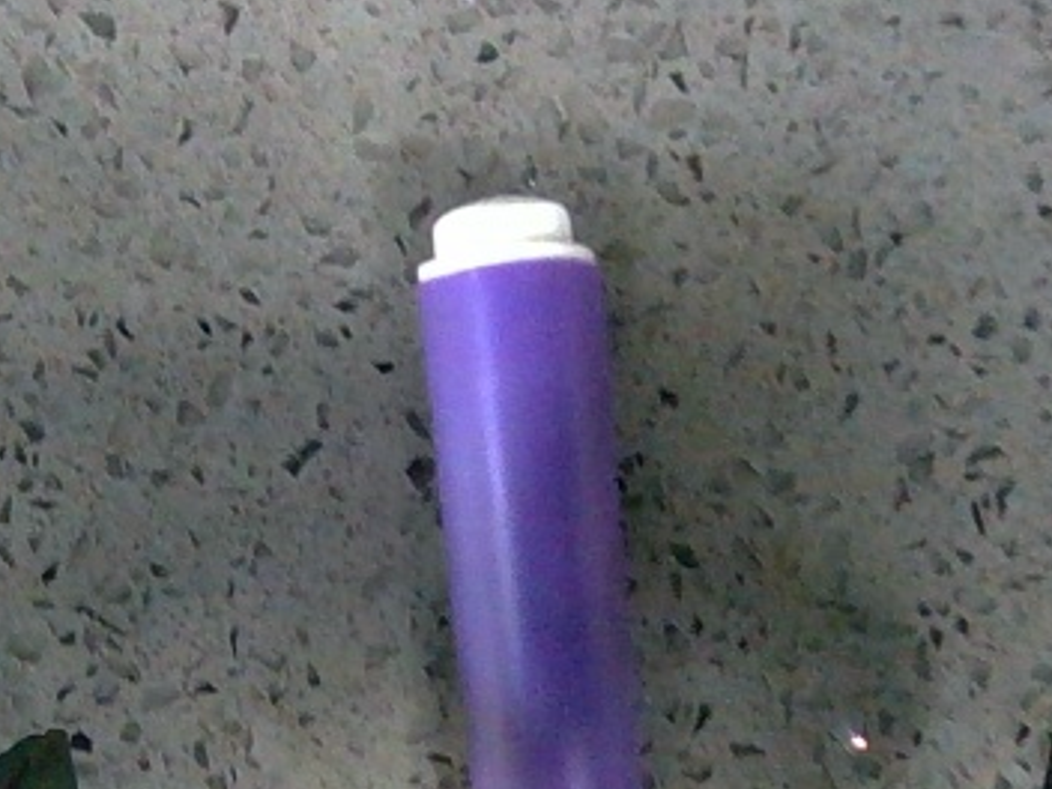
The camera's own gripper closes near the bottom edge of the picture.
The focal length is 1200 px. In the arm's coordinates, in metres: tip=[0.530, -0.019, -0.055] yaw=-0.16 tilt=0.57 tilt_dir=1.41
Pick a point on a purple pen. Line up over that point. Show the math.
Purple pen: at (509, 291)
Where the gripper would land: (542, 779)
Gap right in the picture ≈ -0.005 m
Gap up in the picture ≈ 0.041 m
Picture right, in the arm's axes = (cos(yaw), sin(yaw)) = (cos(-0.16), sin(-0.16)) = (0.987, -0.159)
Picture up, in the arm's axes = (-sin(yaw), cos(yaw)) = (0.159, 0.987)
Move = gap right × picture right + gap up × picture up = -0.005 × (0.987, -0.159) + 0.041 × (0.159, 0.987) = (0.002, 0.041) m
Goal = tip + move = (0.530, -0.019) + (0.002, 0.041) = (0.532, 0.022) m
Distance to move = √(0.002² + 0.041²) = 0.041 m
Lined up already (within 0.02 m)? 0.041 ≥ 0.02, so no
